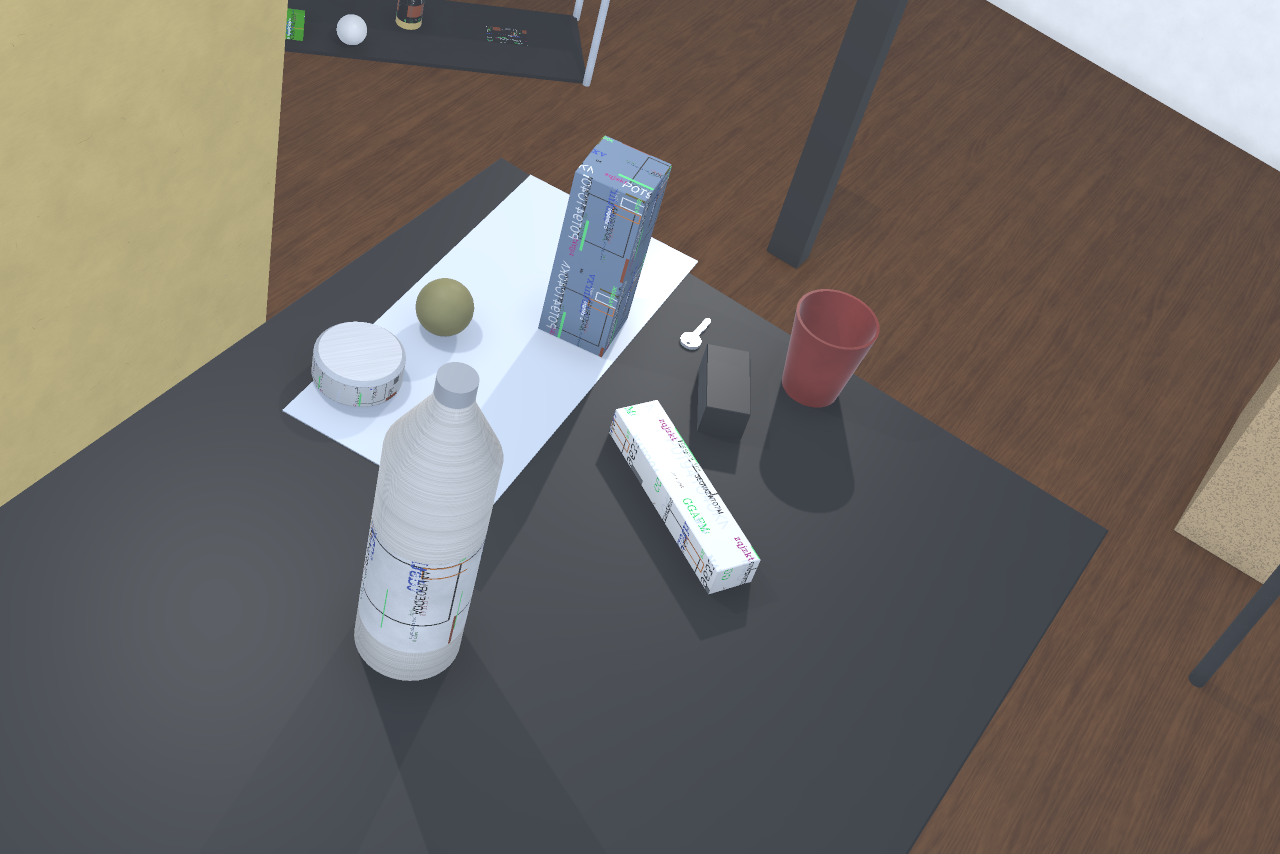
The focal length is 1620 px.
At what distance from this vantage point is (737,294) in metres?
3.001

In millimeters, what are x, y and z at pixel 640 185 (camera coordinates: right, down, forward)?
(0, -221, 1484)

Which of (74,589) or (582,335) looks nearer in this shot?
(74,589)

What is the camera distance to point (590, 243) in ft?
5.002

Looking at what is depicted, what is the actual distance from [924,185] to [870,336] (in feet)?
6.067

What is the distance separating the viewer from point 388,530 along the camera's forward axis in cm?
119.2

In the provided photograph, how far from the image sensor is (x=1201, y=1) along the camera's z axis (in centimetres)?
362.1

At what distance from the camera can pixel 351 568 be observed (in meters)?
1.376

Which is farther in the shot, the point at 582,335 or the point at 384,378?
the point at 582,335

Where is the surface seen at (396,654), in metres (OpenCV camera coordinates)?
(-0.194, 0.181, 1.287)

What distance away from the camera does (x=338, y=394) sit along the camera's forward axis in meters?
1.484

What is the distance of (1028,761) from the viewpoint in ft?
7.947

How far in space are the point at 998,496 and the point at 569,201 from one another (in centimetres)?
51.5

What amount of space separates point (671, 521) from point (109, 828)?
1.805ft

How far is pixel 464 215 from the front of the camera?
171.6 centimetres

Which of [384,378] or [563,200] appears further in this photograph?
[563,200]

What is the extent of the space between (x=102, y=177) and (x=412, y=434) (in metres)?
0.797
